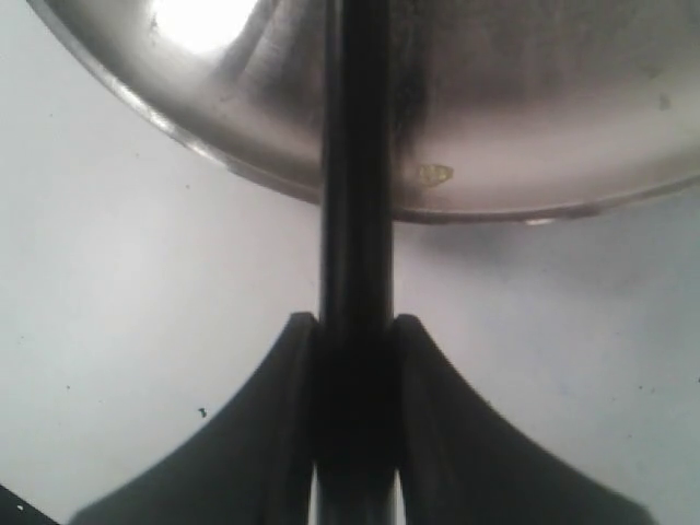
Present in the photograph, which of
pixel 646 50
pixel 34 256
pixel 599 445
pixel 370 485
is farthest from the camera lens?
pixel 34 256

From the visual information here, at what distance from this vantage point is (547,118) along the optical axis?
0.128 meters

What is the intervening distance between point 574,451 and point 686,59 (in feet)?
0.333

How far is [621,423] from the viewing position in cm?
14.3

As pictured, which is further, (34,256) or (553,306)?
(34,256)

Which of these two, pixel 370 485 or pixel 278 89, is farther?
pixel 278 89

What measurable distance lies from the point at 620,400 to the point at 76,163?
16.8 cm

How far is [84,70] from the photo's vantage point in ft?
0.515

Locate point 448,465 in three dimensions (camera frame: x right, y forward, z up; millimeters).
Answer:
(12, 67, -28)

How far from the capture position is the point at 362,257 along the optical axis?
0.344 ft

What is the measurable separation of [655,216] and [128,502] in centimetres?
12.6

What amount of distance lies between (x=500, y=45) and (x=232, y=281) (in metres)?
0.097

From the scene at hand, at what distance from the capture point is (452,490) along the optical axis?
61 millimetres

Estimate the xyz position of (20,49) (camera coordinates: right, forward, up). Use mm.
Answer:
(-96, 159, 56)

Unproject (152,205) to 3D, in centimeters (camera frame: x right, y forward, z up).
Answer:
(-5.9, 16.1, 1.1)

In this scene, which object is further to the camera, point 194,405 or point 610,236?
point 194,405

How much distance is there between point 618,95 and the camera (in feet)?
0.405

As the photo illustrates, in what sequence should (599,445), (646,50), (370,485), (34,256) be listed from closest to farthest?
(370,485) → (646,50) → (599,445) → (34,256)

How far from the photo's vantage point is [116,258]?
0.552 feet

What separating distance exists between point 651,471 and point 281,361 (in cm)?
11.1

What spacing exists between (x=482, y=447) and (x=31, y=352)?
16.8 centimetres

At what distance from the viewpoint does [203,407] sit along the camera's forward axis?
0.567ft

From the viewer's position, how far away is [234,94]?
0.142 m
